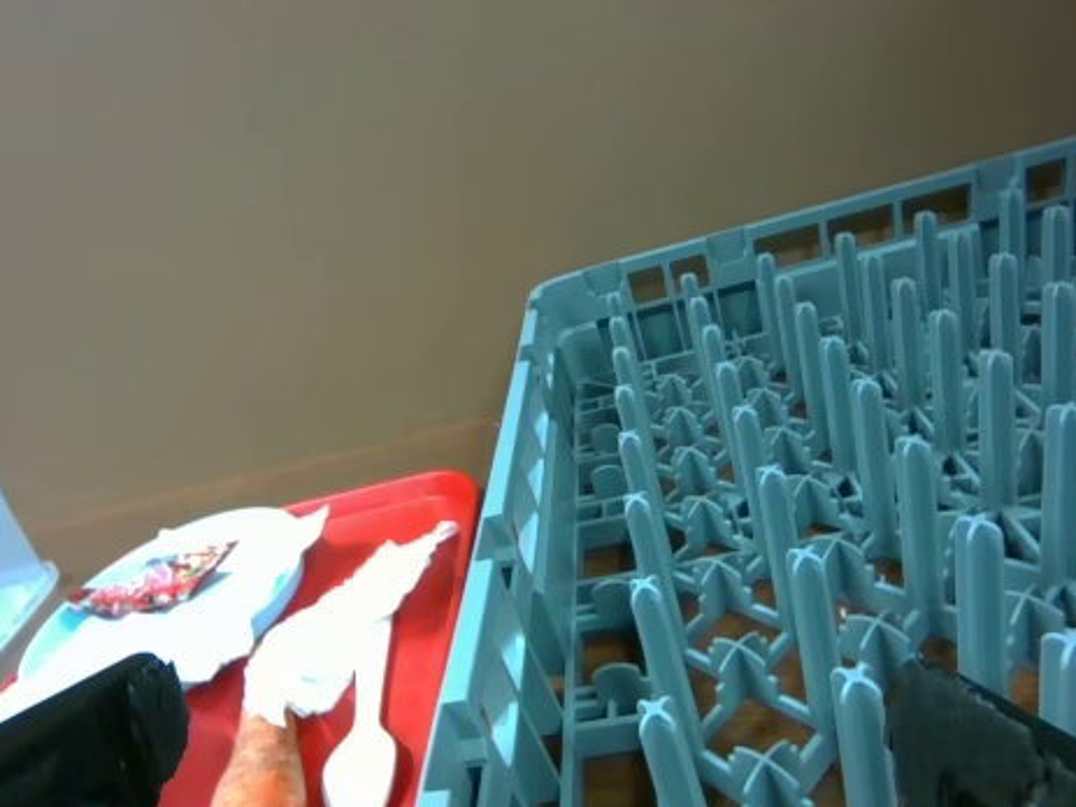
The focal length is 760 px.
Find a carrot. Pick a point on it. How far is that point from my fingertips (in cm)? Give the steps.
Where the fingertips would meet: at (530, 693), depth: about 9.5 cm
Carrot: at (263, 780), depth: about 30.3 cm
Forward = object depth - fingertip depth = 30.3 - 9.5 = 20.8 cm
Right of the fingertips: about -10.8 cm
Down from the fingertips: about 11.2 cm
Straight-line distance = sqrt(forward^2 + right^2 + down^2) = sqrt(20.8^2 + (-10.8)^2 + 11.2^2) = 26.0 cm
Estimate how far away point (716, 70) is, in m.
0.507
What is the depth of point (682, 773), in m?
0.227
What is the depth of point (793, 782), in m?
0.261
